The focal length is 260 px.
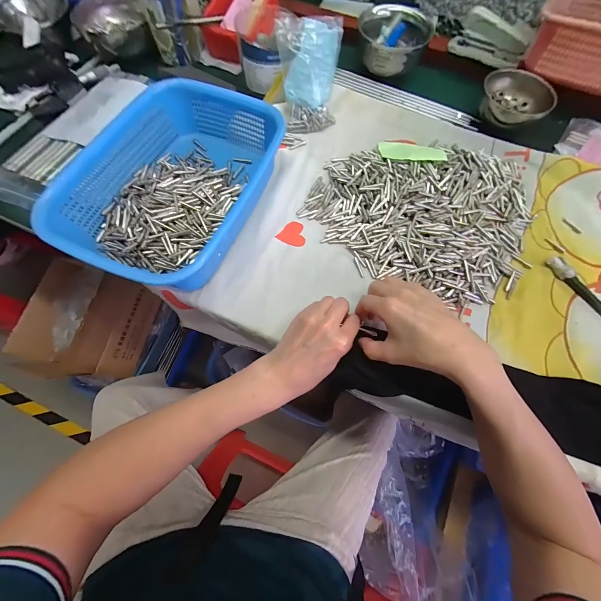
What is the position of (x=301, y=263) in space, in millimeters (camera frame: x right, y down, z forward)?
(1, -49, 345)

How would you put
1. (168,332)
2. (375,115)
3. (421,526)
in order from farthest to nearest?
(168,332)
(421,526)
(375,115)

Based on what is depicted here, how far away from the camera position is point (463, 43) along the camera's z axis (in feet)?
1.522

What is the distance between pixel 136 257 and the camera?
33.3 cm

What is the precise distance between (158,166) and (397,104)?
0.397m

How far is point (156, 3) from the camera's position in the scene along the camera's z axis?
0.399 metres

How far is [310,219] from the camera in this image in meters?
0.372

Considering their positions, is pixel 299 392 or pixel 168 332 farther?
pixel 168 332

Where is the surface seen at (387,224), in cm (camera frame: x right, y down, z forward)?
(11.9, -10.4, 36.1)

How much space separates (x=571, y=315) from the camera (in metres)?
0.321

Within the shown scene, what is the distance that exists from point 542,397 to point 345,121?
1.545 feet

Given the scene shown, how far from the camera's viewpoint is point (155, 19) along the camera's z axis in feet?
1.343

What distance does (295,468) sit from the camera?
50.6cm

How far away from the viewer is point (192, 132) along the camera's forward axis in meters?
0.414

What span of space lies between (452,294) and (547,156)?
11.68 inches

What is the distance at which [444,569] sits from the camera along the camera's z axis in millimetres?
709

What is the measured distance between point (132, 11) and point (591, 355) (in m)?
0.883

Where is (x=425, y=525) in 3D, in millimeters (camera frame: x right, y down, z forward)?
(343, 616, 720)

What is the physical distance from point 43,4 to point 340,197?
650 mm

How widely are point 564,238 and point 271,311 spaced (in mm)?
428

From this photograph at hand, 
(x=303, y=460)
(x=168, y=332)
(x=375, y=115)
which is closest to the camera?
(x=375, y=115)

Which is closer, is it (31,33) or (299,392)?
(299,392)

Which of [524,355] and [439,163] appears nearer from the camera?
[524,355]
